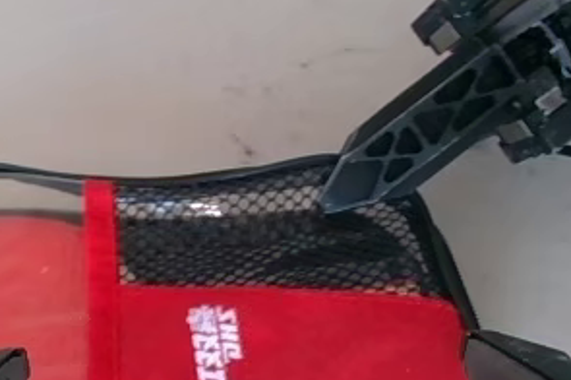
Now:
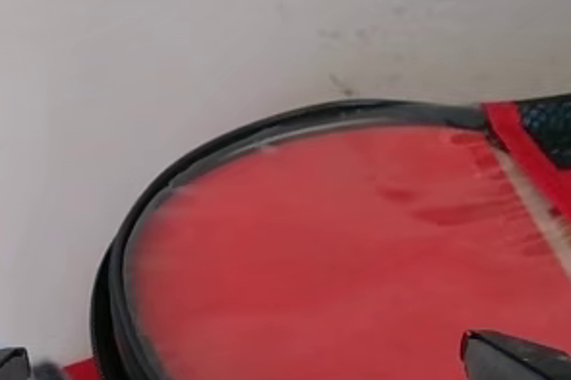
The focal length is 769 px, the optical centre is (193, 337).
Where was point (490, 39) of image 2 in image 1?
hidden
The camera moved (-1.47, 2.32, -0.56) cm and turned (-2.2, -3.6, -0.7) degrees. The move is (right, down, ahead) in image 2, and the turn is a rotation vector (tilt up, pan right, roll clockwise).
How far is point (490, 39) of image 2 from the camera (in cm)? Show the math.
Same point in image 1: hidden, so can't triangulate
Depth by eye ≈ 41.1 cm
